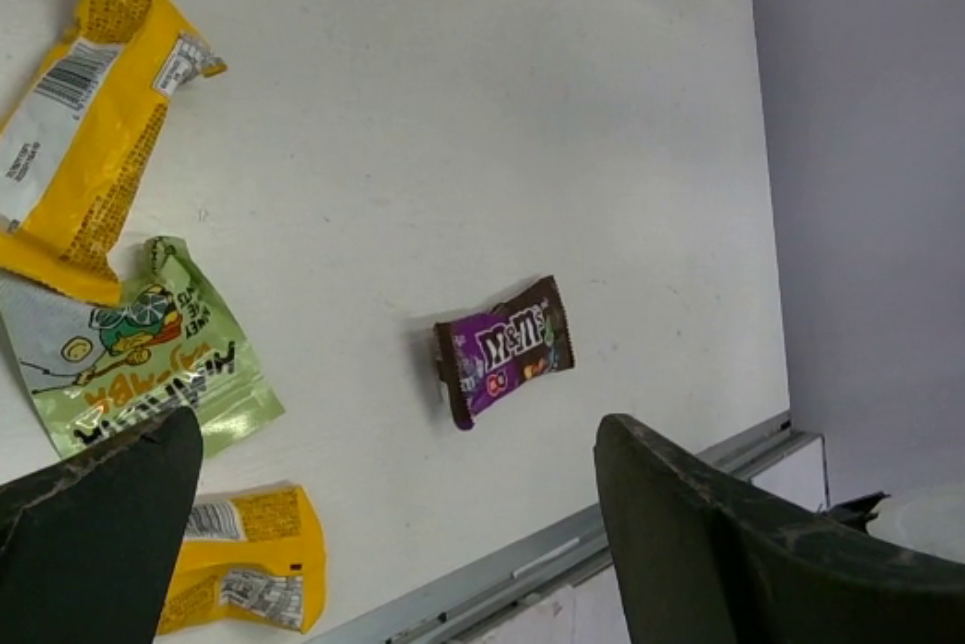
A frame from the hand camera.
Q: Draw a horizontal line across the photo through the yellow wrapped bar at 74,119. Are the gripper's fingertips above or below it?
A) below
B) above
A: A) below
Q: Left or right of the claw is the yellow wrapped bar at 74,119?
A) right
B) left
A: B) left
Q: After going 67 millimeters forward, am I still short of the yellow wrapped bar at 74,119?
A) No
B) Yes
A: B) Yes
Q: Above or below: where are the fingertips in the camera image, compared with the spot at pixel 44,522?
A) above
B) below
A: A) above
